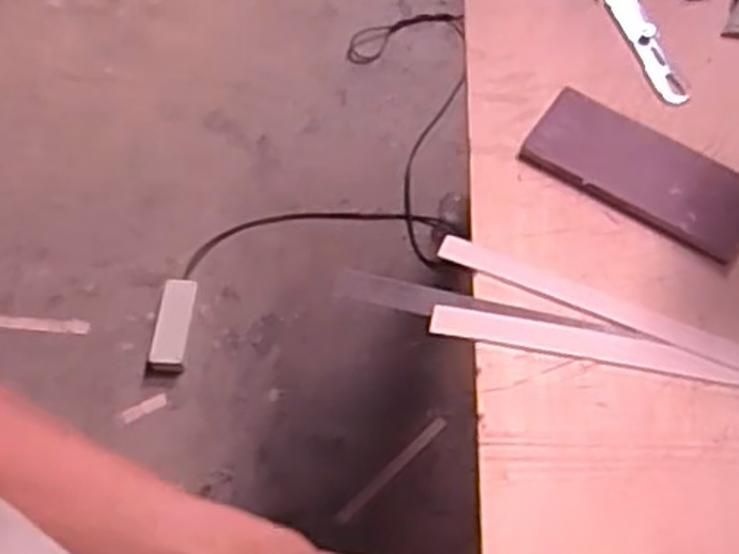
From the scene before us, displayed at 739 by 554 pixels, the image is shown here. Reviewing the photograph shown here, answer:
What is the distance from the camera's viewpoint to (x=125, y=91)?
5.976ft

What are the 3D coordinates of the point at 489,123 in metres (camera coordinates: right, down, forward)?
(0.099, -0.127, 0.745)

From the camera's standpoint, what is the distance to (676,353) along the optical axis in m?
0.64

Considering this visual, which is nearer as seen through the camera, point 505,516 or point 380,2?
point 505,516

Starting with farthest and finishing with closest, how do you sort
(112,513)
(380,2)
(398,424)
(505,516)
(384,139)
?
(380,2) > (384,139) > (398,424) > (505,516) > (112,513)

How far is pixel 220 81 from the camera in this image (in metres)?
1.80

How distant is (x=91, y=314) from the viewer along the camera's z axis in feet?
5.23

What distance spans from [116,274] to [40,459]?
49.72 inches

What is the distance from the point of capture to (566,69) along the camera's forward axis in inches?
30.08

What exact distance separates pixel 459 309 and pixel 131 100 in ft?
4.34

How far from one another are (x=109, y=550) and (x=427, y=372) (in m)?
1.14

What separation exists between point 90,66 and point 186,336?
25.82 inches

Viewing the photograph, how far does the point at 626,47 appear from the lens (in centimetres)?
77.8

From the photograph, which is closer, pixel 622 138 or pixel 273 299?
pixel 622 138

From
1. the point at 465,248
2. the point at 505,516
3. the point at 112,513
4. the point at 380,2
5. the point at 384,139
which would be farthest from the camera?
the point at 380,2

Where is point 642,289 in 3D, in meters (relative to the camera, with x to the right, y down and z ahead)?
(0.203, 0.009, 0.665)

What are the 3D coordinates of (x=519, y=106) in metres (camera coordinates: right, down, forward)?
(0.127, -0.144, 0.754)

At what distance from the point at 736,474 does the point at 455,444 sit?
2.859 feet

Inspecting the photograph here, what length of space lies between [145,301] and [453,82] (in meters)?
0.73

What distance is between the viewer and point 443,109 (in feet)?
5.75

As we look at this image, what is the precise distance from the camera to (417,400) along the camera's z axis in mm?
1498

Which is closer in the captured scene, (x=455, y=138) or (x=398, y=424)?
(x=398, y=424)

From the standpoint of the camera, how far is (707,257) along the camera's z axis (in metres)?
0.67
